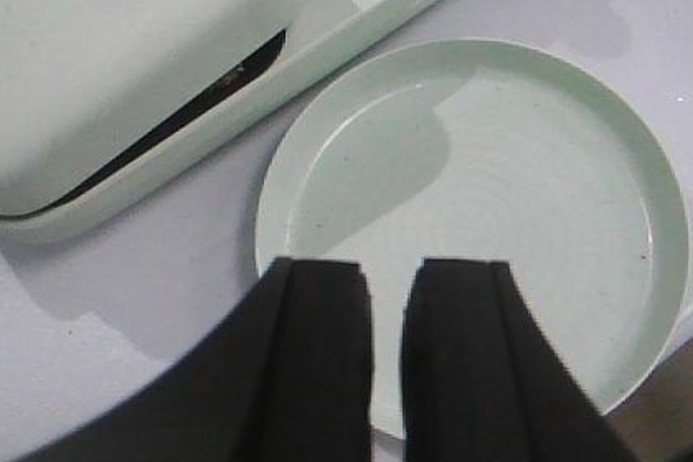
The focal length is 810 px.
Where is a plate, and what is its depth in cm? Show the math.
Location: (467, 147)
Opposite edges: (256, 256), (684, 208)
Apparent span = √((684 - 256)² + (256 - 208)²) = 431 px
Physical span ≈ 18.6 cm
Distance = focal length × physical span / apparent span = 810 × 18.6 / 431 = 35.0 cm
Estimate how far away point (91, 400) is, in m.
0.344
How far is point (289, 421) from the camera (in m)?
0.079
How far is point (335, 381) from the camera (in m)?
0.086
